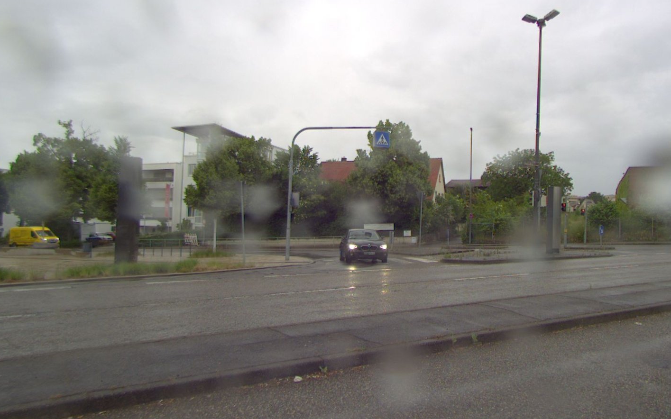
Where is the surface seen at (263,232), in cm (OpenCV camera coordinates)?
(-760, 235, 4992)

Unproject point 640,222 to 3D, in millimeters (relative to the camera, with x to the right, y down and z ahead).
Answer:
(25397, 1034, 38221)

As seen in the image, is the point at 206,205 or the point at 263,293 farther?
the point at 206,205

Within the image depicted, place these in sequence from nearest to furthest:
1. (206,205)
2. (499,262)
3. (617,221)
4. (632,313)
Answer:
(632,313)
(499,262)
(206,205)
(617,221)

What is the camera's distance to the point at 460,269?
13718 mm

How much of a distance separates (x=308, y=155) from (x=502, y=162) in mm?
34310

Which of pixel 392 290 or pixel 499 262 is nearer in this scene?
pixel 392 290

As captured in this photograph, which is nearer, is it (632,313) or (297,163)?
(632,313)

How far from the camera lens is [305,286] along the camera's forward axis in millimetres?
9995

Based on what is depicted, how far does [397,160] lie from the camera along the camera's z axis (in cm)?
4385

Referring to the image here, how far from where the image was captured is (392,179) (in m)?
41.2

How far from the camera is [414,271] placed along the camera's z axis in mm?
12912

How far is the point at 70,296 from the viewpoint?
8.84 m

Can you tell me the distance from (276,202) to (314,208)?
3.97 metres

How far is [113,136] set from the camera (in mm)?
32282

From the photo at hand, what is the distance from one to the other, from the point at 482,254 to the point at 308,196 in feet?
102

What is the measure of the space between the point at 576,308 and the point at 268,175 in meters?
43.0

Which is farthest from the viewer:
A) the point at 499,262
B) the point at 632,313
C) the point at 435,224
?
the point at 435,224

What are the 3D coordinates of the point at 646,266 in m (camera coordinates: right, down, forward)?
(9.81, 1.71, 14.46)

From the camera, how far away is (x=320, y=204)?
48.2 m

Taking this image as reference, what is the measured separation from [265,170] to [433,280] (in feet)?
128

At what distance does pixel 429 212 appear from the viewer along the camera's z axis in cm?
4683

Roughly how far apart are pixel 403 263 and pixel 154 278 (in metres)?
8.27
